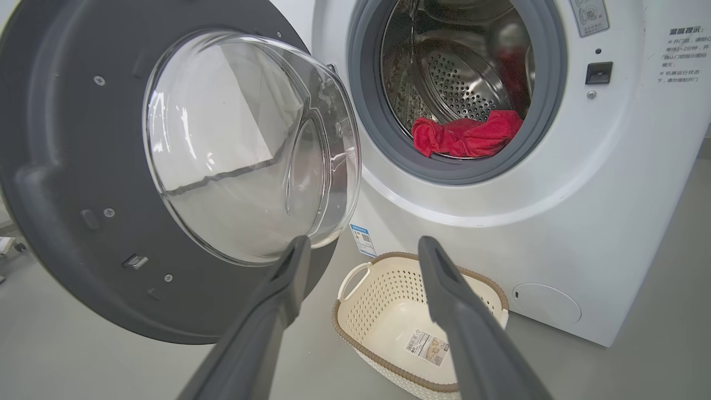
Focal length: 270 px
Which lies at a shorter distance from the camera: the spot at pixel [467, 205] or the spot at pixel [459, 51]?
spot at pixel [467, 205]
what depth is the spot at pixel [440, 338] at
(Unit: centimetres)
52.1
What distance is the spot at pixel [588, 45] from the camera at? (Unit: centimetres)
25.3
